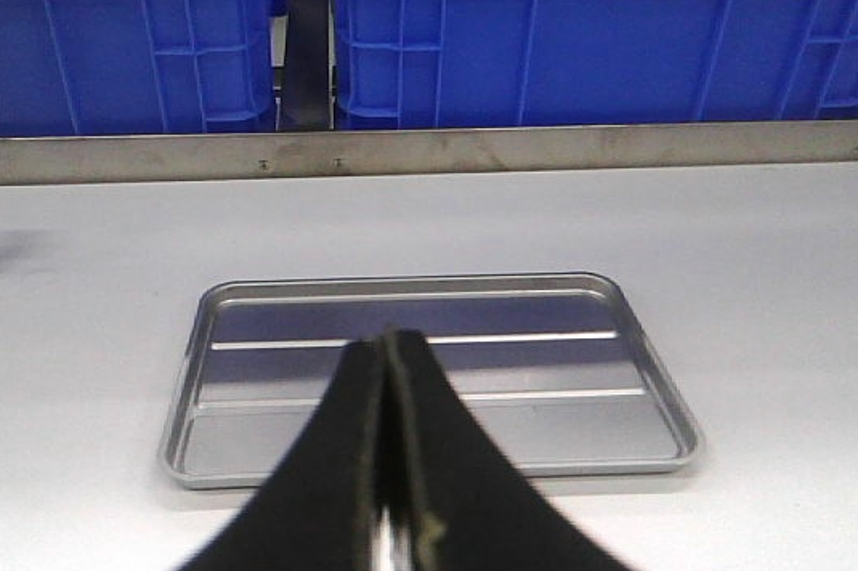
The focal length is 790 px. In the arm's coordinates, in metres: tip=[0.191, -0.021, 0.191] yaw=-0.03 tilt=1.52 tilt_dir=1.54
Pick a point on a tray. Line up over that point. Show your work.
Tray: at (549, 358)
Spot straight below the gripper: below the image
Gap right in the image ~ 0.088 m
Gap up in the image ~ 0.244 m
Image right, in the arm's axes = (cos(yaw), sin(yaw)) = (cos(-0.03), sin(-0.03)) = (1.000, -0.030)
Image up, in the arm's axes = (-sin(yaw), cos(yaw)) = (0.030, 1.000)
Move = gap right * image right + gap up * image up = 0.088 * (1.000, -0.030) + 0.244 * (0.030, 1.000) = (0.095, 0.241) m
Goal = tip + move = (0.191, -0.021) + (0.095, 0.241) = (0.286, 0.220) m
Distance to move = sqrt(0.095**2 + 0.241**2) = 0.259 m
Already lined up (within 0.02 m)? 0.259 >= 0.02, so no
